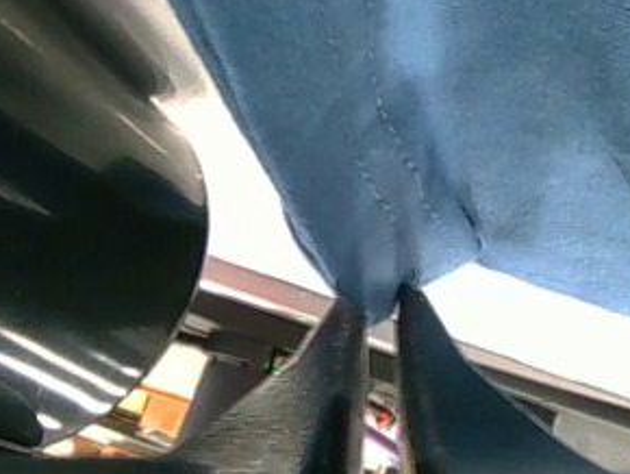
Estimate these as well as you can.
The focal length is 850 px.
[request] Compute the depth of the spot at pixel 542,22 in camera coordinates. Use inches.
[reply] 3.5 in from the camera.
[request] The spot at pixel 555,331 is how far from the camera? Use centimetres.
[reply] I'd say 21.4 cm.
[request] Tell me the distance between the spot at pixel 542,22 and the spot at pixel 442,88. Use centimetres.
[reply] They're about 2.1 cm apart.
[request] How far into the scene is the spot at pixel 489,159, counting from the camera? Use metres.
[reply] It's about 0.121 m away.
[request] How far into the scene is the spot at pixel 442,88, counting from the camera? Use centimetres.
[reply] About 10.8 cm from the camera.
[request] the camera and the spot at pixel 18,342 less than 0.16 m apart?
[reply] Yep
